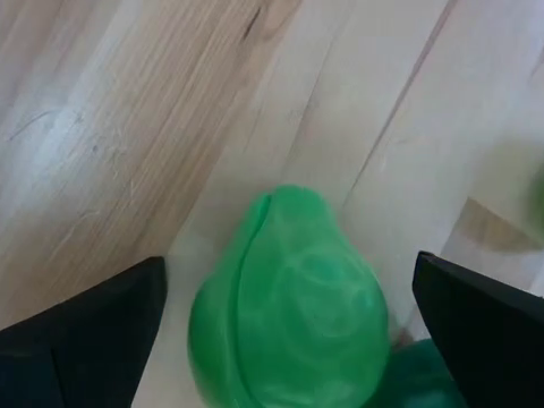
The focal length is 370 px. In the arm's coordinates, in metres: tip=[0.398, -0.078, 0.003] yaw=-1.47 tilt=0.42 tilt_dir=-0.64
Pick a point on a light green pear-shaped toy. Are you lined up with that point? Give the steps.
Light green pear-shaped toy: at (286, 297)
Where the gripper would land: (286, 272)
Gap right in the picture ≈ -0.014 m
Gap up in the picture ≈ 0.001 m
Picture right, in the arm's axes = (cos(yaw), sin(yaw)) = (cos(-1.47), sin(-1.47)) = (0.101, -0.995)
Picture up, in the arm's axes = (-sin(yaw), cos(yaw)) = (0.995, 0.101)
Move = gap right · picture right + gap up · picture up = -0.014 · (0.101, -0.995) + 0.001 · (0.995, 0.101) = (0.000, 0.014) m
New position = tip + move = (0.398, -0.078) + (0.000, 0.014) = (0.398, -0.064) m
Length of the move = √(0.000² + 0.014²) = 0.014 m
Lined up (within 0.02 m)? 0.014 < 0.02, so yes
